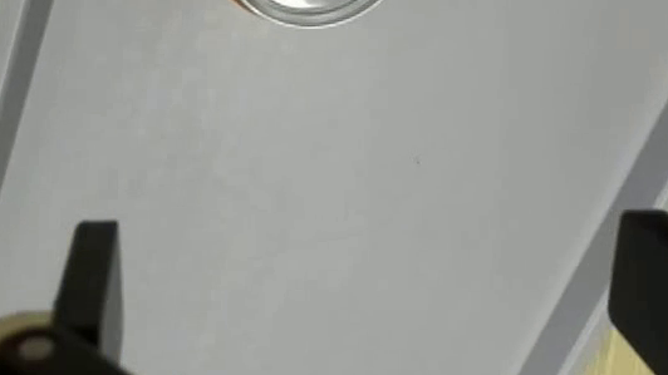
Report the depth value at point 141,6. Write numbers in words.
thirty-three centimetres
farther from camera: point 97,335 than point 593,171? (Y/N)
N
Estimate the camera's range to point 128,265. Write numbers in words.
thirty-eight centimetres
Looking at this photo, what's the depth of point 411,260? Write numbers in words.
forty-two centimetres
What's the camera depth reading for point 343,216? Write numbers in words.
forty centimetres
